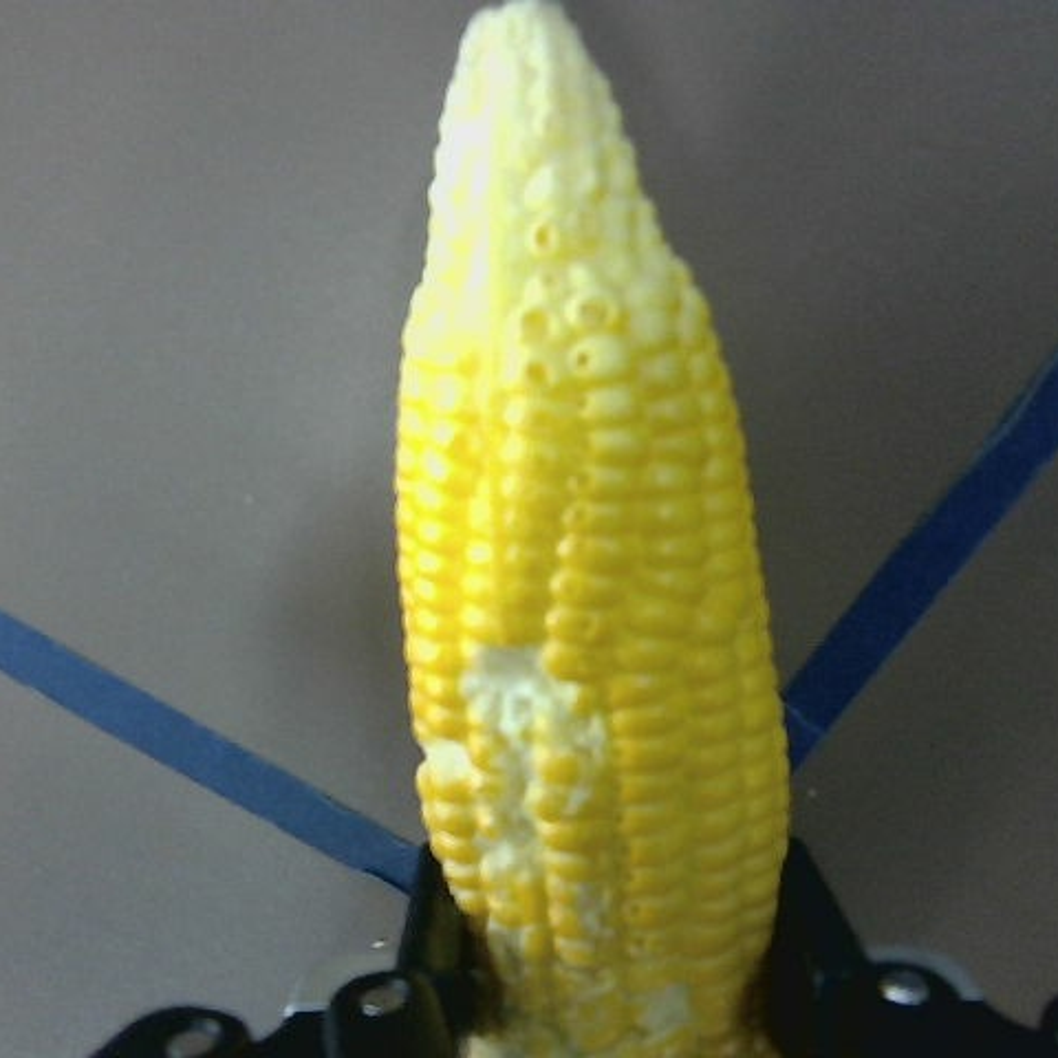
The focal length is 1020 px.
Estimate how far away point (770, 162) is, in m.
0.140
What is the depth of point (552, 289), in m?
0.105
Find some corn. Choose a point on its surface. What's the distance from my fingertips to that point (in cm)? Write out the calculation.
Where the fingertips would meet: at (609, 899), depth: about 16.0 cm
Corn: at (605, 783), depth: about 11.5 cm
Forward = object depth - fingertip depth = 11.5 - 16.0 = -4.5 cm
Right of the fingertips: about -0.4 cm
Down from the fingertips: about -2.9 cm
Distance = sqrt(forward^2 + right^2 + down^2) = sqrt((-4.5)^2 + (-0.4)^2 + (-2.9)^2) = 5.4 cm
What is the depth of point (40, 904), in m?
0.178
